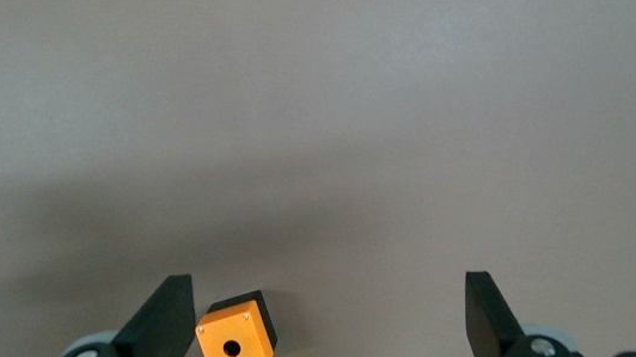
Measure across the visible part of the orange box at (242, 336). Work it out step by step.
Actual size ≈ 8.7 cm
Edges: (202, 350), (271, 327)
Apparent size = √((271 - 202)² + (350 - 327)²) = 73 px
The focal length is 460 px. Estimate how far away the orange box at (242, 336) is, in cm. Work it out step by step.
Distance from the camera = focal length · actual size / apparent size = 460 · 8.7 / 73 = 54.8 cm
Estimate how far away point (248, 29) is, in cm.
60.1
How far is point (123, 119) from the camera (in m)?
0.609
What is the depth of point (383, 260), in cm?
61.6
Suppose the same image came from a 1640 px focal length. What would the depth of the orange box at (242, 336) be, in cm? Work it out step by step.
Distance from the camera = focal length · actual size / apparent size = 1640 · 8.7 / 73 = 195.5 cm
